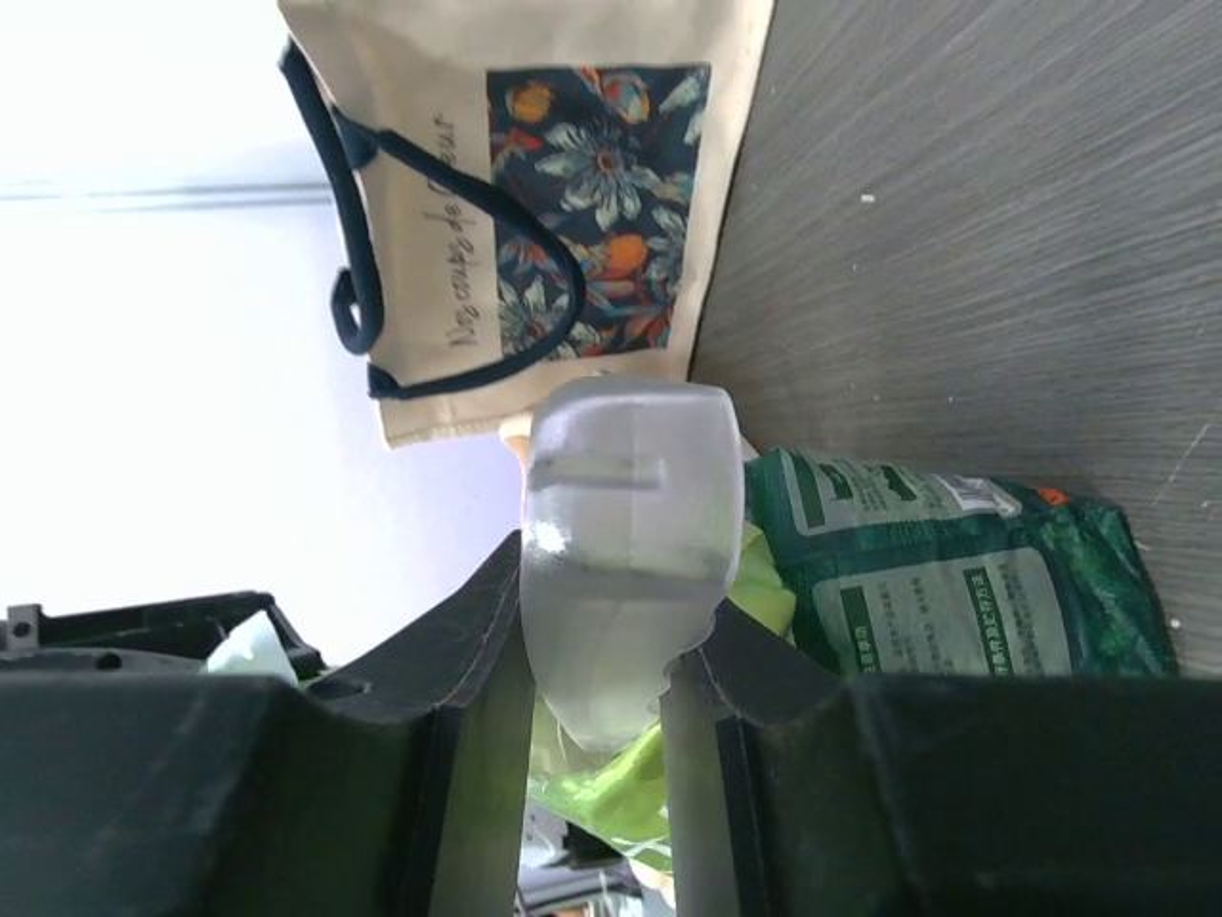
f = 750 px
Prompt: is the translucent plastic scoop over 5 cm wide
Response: Nope

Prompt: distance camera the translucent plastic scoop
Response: 8.8 cm

